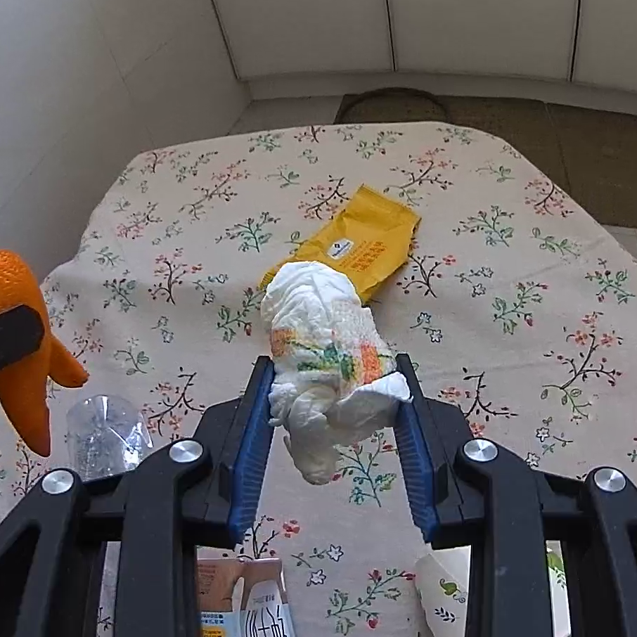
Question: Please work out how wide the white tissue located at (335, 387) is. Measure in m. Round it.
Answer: Just about 0.03m.

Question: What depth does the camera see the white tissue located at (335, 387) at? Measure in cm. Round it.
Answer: The camera is 10cm from the white tissue located at (335, 387).

